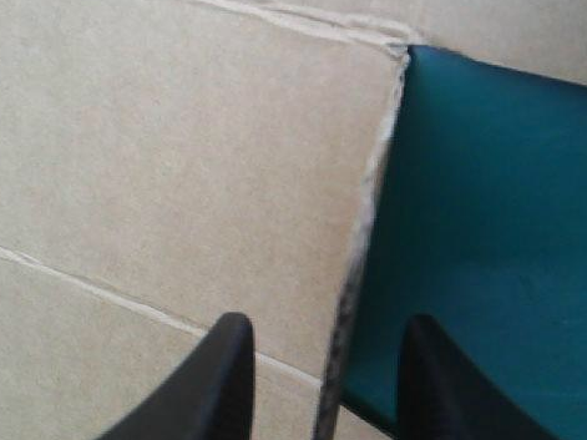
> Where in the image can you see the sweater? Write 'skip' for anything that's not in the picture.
skip
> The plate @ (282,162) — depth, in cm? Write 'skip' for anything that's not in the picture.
skip
